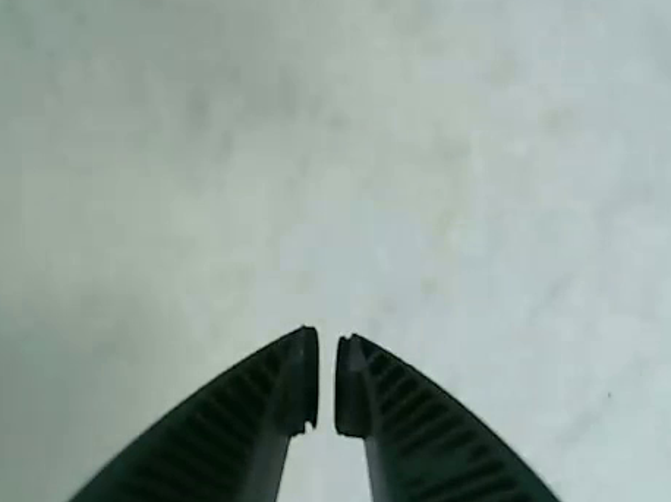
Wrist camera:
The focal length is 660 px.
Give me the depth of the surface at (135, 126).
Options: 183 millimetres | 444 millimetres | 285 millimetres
183 millimetres
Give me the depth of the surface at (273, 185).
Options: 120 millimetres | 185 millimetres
185 millimetres
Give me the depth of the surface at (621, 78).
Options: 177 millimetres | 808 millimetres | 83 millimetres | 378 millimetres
177 millimetres
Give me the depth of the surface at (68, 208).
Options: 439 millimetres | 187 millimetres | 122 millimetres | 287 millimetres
187 millimetres
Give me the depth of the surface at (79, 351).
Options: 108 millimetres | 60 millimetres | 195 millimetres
195 millimetres
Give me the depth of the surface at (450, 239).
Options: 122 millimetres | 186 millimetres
186 millimetres
